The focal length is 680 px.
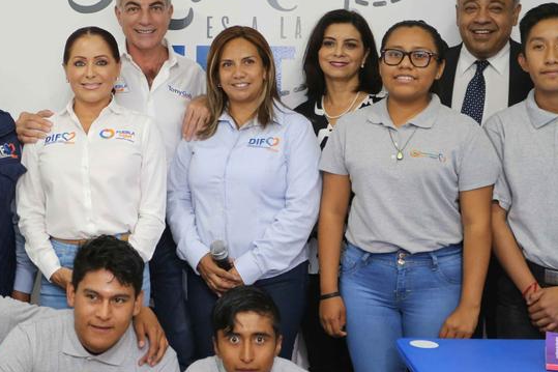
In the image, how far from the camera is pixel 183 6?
3.06 meters

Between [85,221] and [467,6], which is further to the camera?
[467,6]

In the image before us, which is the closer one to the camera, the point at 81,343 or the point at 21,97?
the point at 81,343

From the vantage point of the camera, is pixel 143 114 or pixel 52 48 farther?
pixel 52 48

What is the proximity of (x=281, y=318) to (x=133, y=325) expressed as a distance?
1.77 ft

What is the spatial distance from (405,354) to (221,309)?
1.78 ft

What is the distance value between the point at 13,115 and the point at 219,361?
1.69m

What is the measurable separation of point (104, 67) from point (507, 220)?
148 centimetres

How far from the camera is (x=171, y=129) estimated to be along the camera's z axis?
263cm

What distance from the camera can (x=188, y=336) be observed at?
259 centimetres

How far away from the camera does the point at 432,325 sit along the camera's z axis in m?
2.24

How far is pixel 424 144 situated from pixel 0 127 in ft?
4.75

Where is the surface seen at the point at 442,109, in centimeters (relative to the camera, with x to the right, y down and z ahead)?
(55, -26, 232)

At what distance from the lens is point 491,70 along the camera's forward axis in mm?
2735

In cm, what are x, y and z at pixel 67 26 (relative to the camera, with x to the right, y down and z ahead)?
(-97, -73, 304)

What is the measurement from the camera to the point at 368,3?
3.07 metres

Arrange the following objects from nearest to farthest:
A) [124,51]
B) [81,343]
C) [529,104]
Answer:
[81,343] → [529,104] → [124,51]

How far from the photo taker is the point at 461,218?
228 centimetres

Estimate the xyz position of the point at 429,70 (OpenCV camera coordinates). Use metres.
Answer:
(0.50, -0.38, 2.26)

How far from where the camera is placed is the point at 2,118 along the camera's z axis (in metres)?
2.34

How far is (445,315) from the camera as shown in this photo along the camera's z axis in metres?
2.24

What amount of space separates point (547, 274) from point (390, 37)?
36.7 inches

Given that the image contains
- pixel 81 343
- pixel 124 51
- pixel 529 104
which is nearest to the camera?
pixel 81 343
